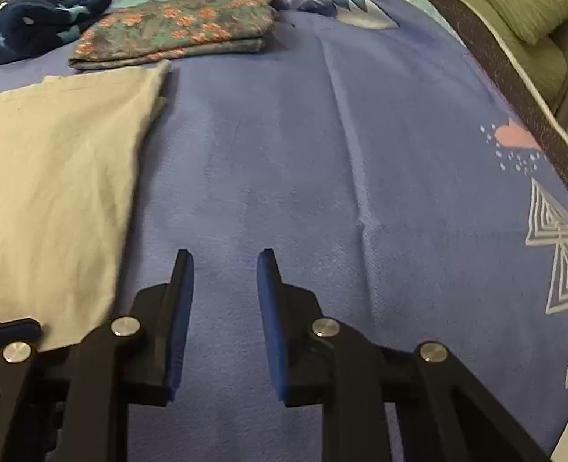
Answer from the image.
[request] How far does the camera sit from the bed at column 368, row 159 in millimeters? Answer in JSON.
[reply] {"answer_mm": 261}
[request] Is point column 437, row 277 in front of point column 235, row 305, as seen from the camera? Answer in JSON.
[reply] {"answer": false}
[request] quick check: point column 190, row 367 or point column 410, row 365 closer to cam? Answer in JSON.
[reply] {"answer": "point column 410, row 365"}
